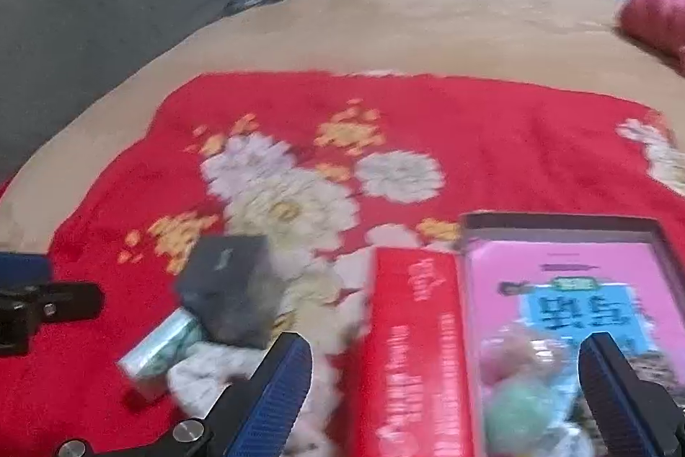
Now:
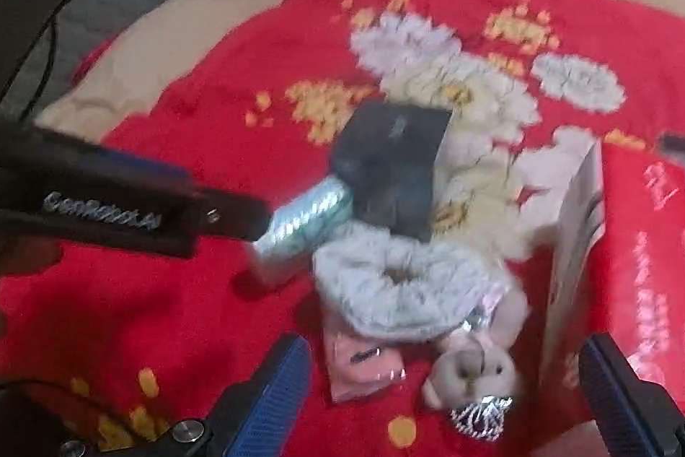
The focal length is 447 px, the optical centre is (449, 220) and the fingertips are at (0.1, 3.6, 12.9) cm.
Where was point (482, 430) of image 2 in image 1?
out of view
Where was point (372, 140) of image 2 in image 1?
[206, 272]
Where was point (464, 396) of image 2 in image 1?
out of view
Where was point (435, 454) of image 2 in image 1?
out of view
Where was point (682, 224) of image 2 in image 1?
[442, 309]
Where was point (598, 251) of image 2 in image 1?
[367, 345]
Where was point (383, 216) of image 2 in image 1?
[225, 334]
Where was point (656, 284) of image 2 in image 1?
[411, 366]
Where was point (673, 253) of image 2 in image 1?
[432, 336]
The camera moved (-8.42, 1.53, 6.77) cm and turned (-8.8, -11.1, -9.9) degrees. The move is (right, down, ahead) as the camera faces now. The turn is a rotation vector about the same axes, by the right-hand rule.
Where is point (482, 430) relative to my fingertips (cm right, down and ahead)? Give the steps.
In image 1: out of view, so can't triangulate
Depth ≈ 20.7 cm
Right of the camera ≈ 1.6 cm
Down from the camera ≈ 10.5 cm
Offset = (right, down, depth) − fingertips = (1.6, 10.5, 20.7) − (0.1, 3.6, 12.9) = (1.5, 6.9, 7.8) cm
Would closing now pinch that exact spot? no
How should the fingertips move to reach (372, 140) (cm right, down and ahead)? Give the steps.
In image 1: (206, 272)
Lens distortion: too large to triangulate
Depth ≈ 29.9 cm
Right of the camera ≈ -5.3 cm
Down from the camera ≈ -5.5 cm
Offset = (right, down, depth) − fingertips = (-5.3, -5.5, 29.9) − (0.1, 3.6, 12.9) = (-5.4, -9.1, 17.0) cm
Would closing now pinch that exact spot? no
